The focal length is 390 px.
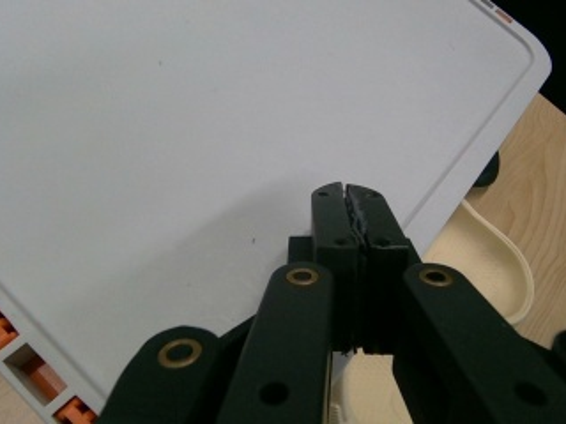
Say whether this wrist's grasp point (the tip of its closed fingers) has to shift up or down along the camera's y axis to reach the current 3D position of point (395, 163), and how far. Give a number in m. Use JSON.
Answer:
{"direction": "up", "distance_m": 0.019}

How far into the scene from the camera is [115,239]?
3.88 inches

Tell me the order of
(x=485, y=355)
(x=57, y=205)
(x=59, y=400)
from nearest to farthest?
(x=485, y=355) < (x=59, y=400) < (x=57, y=205)

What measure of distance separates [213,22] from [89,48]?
44 mm

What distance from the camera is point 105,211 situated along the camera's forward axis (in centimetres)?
10.1

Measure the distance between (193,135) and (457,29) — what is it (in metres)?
0.140

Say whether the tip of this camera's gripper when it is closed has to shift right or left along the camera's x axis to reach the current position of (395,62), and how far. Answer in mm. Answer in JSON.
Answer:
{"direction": "right", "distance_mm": 30}

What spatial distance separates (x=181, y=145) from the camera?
0.380ft

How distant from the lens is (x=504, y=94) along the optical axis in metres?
0.160

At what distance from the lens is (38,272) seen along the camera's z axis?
3.56 inches

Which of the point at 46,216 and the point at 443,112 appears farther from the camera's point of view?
the point at 443,112

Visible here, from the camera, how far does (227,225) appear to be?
0.353 ft

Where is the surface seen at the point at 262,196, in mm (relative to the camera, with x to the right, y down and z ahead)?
(-6, -4, 114)

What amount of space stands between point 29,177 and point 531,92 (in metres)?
0.190

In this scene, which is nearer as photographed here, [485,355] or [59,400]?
[485,355]

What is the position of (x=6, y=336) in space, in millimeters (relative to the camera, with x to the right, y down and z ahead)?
(-56, 25, 81)

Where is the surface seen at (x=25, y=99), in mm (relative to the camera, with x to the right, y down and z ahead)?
(-72, -31, 111)

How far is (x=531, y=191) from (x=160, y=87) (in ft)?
1.301

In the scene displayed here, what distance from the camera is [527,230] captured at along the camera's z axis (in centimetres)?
35.8

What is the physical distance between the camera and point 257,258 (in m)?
0.105

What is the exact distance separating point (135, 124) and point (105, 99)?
0.040 feet

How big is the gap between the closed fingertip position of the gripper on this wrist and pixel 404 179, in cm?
3.2

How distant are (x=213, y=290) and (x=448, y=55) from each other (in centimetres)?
14.4

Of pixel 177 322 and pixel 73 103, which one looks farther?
pixel 73 103

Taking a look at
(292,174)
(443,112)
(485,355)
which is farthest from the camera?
(443,112)

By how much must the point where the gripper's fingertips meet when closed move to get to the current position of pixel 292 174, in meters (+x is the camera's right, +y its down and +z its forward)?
(-0.013, -0.014, 0.009)

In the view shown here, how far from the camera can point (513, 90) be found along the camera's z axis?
161 millimetres
